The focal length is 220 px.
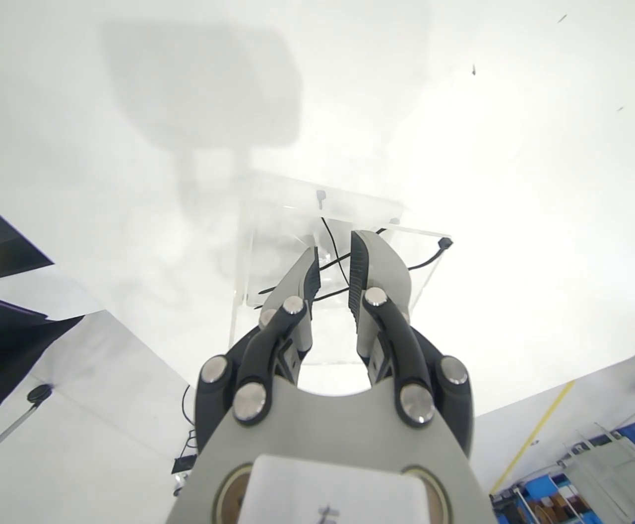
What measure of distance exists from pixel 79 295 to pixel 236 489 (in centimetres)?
65.5

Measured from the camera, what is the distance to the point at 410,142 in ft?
0.404

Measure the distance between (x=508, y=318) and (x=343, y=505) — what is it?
259mm

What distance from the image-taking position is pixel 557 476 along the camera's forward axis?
350.9cm

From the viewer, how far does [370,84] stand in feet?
0.348

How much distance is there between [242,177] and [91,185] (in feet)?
0.221

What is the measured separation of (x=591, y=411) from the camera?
8.663 ft

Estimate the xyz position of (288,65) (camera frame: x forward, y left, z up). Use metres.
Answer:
(0.097, 0.021, 0.079)

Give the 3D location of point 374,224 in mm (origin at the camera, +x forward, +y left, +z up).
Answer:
(145, -25, 13)

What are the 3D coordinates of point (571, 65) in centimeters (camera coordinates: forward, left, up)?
(11.9, -12.8, 9.7)

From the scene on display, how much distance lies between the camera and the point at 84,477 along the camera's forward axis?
4.395 feet

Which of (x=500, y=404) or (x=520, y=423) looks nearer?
(x=500, y=404)

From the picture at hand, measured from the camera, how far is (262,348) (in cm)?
7.0

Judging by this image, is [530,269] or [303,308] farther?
[530,269]

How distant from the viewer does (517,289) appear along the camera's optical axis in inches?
8.14

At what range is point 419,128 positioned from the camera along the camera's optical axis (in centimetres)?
12.0

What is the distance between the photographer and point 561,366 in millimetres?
308

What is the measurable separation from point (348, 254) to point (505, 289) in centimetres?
16.1

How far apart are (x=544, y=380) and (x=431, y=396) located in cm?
41.5

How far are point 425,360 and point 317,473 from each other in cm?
4.3

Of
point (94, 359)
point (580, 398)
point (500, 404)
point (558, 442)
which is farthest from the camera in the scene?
point (558, 442)

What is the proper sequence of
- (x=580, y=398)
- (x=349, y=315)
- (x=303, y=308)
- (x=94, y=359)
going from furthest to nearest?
(x=580, y=398)
(x=94, y=359)
(x=349, y=315)
(x=303, y=308)
